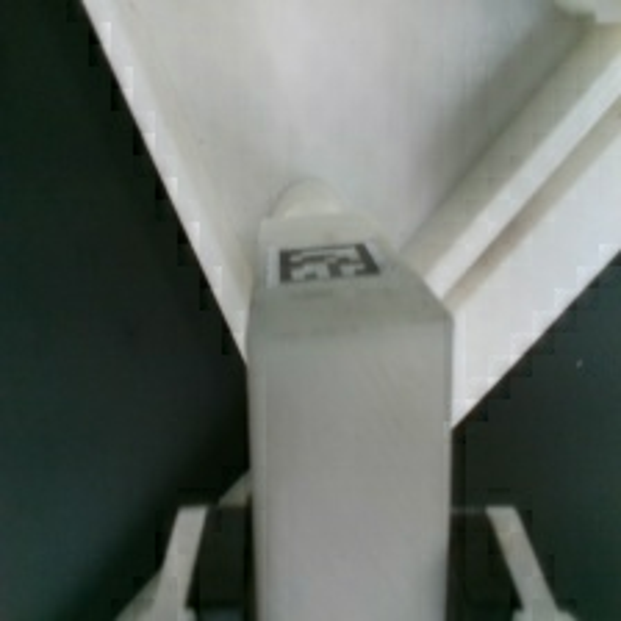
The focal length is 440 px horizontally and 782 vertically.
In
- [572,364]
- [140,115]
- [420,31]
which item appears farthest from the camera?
[572,364]

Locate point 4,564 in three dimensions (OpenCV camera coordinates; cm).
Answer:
(-12.5, 5.9, 17.6)

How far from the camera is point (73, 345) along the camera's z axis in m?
0.16

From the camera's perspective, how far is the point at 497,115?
0.16 metres

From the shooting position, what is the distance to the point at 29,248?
0.16m

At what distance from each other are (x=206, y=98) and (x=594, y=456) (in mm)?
181

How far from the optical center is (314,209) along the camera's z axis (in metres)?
0.15

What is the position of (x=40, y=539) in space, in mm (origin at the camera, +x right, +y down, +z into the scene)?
(-110, 53, 175)

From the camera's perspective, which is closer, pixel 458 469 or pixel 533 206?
pixel 533 206

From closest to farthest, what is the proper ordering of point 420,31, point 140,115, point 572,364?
point 140,115 < point 420,31 < point 572,364

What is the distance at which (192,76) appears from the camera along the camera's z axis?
5.84 inches

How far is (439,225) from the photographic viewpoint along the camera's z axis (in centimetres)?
15.9

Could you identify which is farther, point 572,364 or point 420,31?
point 572,364

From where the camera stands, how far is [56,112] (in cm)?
14.9

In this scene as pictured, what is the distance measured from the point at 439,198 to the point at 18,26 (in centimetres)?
14.8

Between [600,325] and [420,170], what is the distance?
0.284 feet

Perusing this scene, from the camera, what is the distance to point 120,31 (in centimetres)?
11.9

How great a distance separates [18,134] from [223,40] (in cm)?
7.2

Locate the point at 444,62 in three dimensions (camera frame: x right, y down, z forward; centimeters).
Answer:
(4.6, -4.8, 15.5)

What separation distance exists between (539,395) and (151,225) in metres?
0.16

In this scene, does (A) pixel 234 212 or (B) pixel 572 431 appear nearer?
(A) pixel 234 212

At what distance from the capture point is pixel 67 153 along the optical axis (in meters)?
0.15

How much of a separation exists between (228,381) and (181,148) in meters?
0.06
